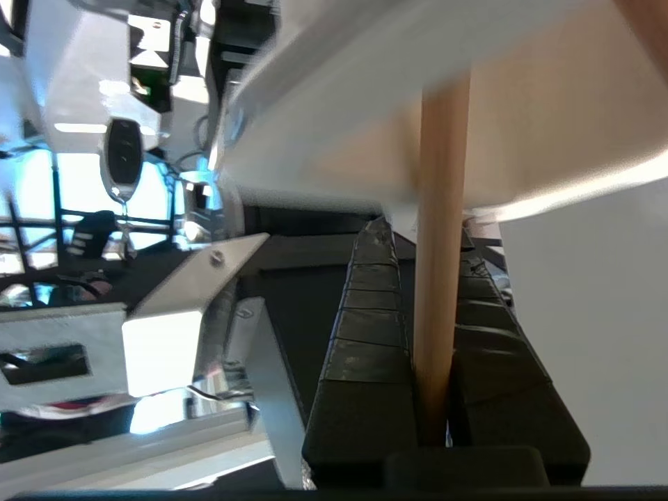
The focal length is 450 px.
How far does the camera sit from the spot at pixel column 180, row 262, in millimeters? A rough figure will do.
Answer: 353 millimeters.
how far away is the spot at pixel column 275, row 216 from the spot at pixel column 248, row 385
(in millimeters) A rough figure will do.
Answer: 178 millimeters.
Which of these is closer to the viewer: the spot at pixel column 248, row 385 or the spot at pixel column 162, row 328?
Answer: The spot at pixel column 162, row 328.
What's farther from the viewpoint: the spot at pixel column 275, row 216 or the spot at pixel column 60, row 241?
Answer: The spot at pixel column 60, row 241.
The spot at pixel column 60, row 241 and the spot at pixel column 162, row 328: distance, in millimeters? A rough figure will do.
Answer: 1486 millimeters.
